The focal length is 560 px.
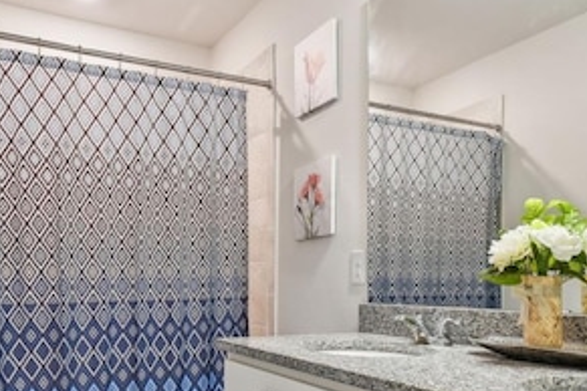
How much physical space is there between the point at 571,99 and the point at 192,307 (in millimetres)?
1546

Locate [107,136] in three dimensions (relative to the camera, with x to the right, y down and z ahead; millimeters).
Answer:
(-729, -219, 2212)

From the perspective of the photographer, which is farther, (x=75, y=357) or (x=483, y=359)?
(x=75, y=357)

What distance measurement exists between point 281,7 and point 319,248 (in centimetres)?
111

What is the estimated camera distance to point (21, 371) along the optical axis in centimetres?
192

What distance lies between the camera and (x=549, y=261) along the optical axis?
1.28 metres

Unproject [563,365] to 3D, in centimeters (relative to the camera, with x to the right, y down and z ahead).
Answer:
(57, 36, 115)

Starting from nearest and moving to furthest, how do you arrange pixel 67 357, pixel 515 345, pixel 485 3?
pixel 515 345 < pixel 485 3 < pixel 67 357

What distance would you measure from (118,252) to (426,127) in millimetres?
1232

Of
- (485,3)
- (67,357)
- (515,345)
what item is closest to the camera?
(515,345)

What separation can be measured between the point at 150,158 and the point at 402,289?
44.5 inches

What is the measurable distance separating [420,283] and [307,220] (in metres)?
0.59

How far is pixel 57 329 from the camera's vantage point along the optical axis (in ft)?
6.58

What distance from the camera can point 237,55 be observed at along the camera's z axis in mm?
2941

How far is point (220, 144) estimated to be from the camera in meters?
2.43

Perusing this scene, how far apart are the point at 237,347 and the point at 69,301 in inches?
33.1

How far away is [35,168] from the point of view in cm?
205

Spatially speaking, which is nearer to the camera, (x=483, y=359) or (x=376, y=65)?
(x=483, y=359)

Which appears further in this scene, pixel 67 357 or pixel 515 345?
pixel 67 357

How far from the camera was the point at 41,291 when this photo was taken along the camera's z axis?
6.55ft

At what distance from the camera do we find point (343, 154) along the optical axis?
2085 millimetres

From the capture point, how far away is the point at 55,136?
211 cm

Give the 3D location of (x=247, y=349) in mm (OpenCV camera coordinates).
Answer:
(-128, 426, 1476)
